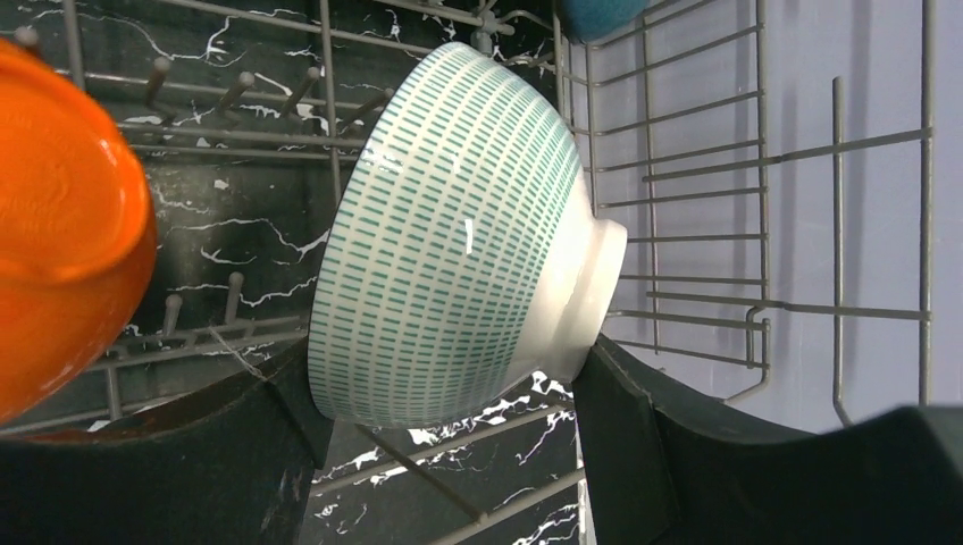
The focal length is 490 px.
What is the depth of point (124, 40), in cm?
23.7
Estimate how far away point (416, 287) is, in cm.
10.2
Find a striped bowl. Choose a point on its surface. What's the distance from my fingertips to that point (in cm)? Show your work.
Where the fingertips would meet: at (456, 336), depth ≈ 14.9 cm
Striped bowl: at (454, 239), depth ≈ 10.3 cm
Forward = object depth - fingertip depth = 10.3 - 14.9 = -4.6 cm
Right of the fingertips ≈ 0.2 cm
Down from the fingertips ≈ -2.6 cm
Distance = sqrt(forward^2 + right^2 + down^2) = sqrt((-4.6)^2 + 0.2^2 + (-2.6)^2) = 5.3 cm
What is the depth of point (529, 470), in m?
0.400
